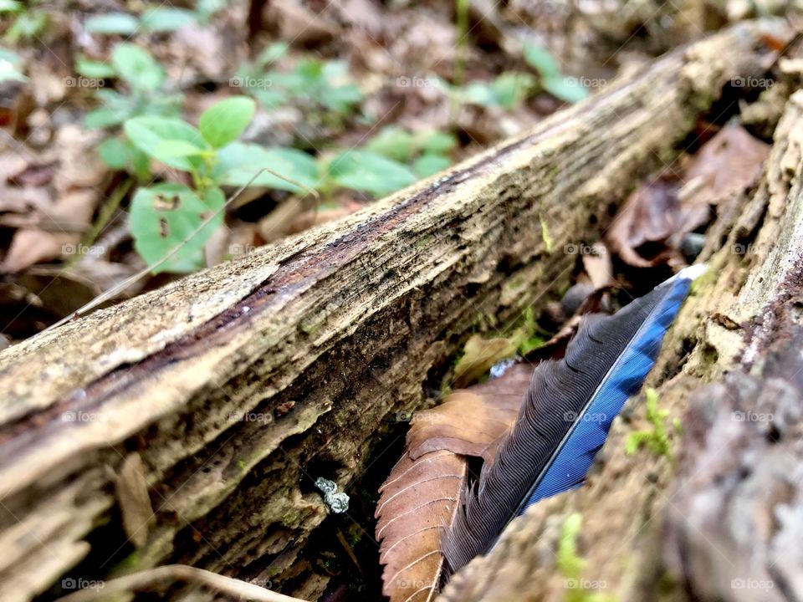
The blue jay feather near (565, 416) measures 0.8 inches across.
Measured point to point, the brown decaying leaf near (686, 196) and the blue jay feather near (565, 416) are 4.8 inches apart.
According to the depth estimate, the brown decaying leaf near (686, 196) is 10.3 inches from the camera.
